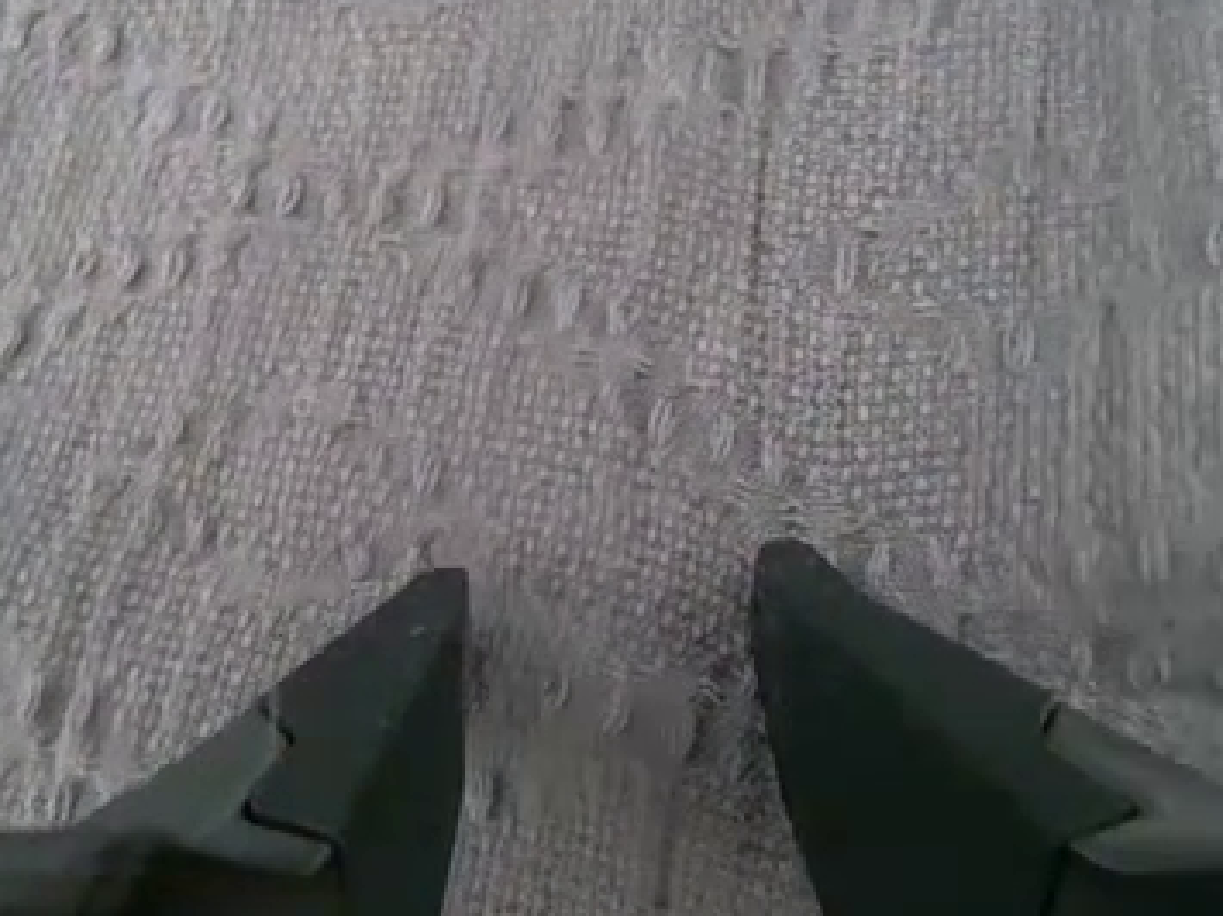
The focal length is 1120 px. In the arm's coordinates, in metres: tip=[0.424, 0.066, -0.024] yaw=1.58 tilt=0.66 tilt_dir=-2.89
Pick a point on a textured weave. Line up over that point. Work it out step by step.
Textured weave: at (146, 218)
Spot straight below the gripper: (629, 624)
Error right in the image ≈ -0.053 m
Error up in the image ≈ 0.046 m
Image right, in the arm's axes = (cos(yaw), sin(yaw)) = (cos(1.58), sin(1.58)) = (-0.009, 1.000)
Image up, in the arm's axes = (-sin(yaw), cos(yaw)) = (-1.000, -0.009)
Move = error right · image right + error up · image up = -0.053 · (-0.009, 1.000) + 0.046 · (-1.000, -0.009) = (-0.046, -0.053) m
Goal = tip + move = (0.424, 0.066) + (-0.046, -0.053) = (0.378, 0.013) m
Length of the move = √((-0.046)² + (-0.053)²) = 0.070 m
Lined up already (within 0.02 m)? 0.070 ≥ 0.02, so no
